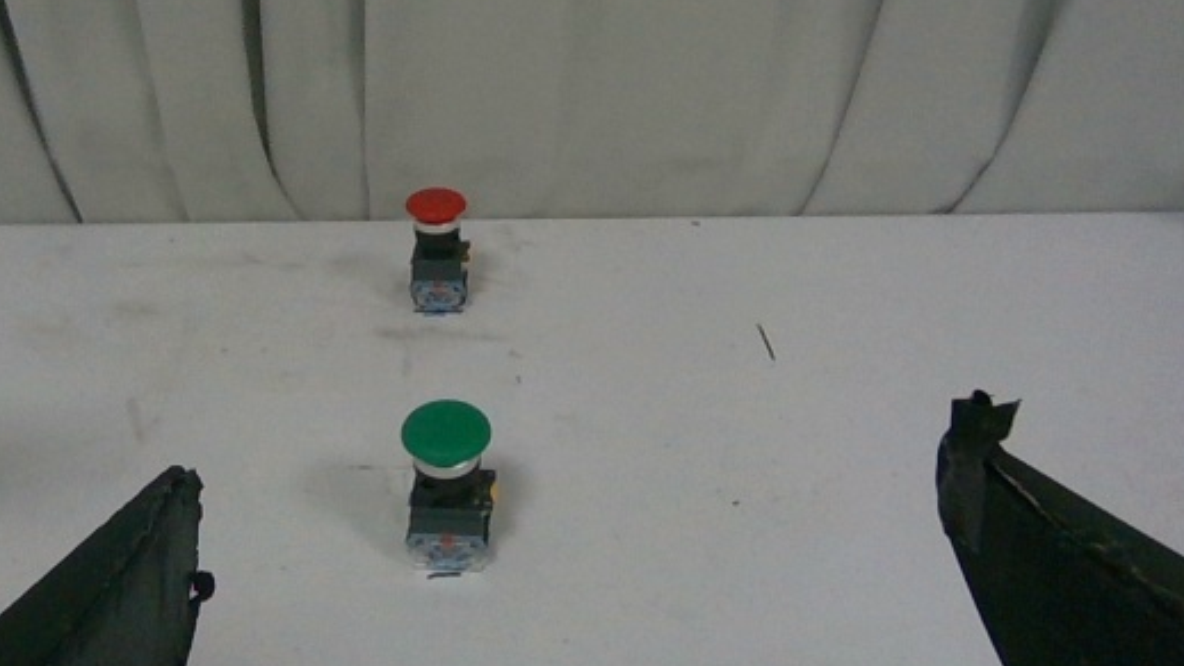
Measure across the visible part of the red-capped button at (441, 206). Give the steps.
True size ~ 3.7 cm
Edge pixels: (407, 206), (466, 206)
Apparent size = 466 - 407 = 59 px
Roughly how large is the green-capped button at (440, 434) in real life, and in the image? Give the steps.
True size ~ 3.7 cm
Edge pixels: (402, 434), (489, 434)
Apparent size = 489 - 402 = 87 px
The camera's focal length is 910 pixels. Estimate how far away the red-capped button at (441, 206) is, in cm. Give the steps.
Distance = focal length * true size / apparent size = 910 * 3.7 / 59 = 57.1 cm
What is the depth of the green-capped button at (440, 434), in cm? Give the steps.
Distance = focal length * true size / apparent size = 910 * 3.7 / 87 = 38.7 cm
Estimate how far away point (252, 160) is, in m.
0.673
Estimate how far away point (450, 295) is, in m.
0.594
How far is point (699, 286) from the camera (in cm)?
62.6
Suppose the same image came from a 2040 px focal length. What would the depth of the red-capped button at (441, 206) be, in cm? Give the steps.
Distance = focal length * true size / apparent size = 2040 * 3.7 / 59 = 127.9 cm
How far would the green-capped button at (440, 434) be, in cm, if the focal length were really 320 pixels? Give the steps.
Distance = focal length * true size / apparent size = 320 * 3.7 / 87 = 13.6 cm
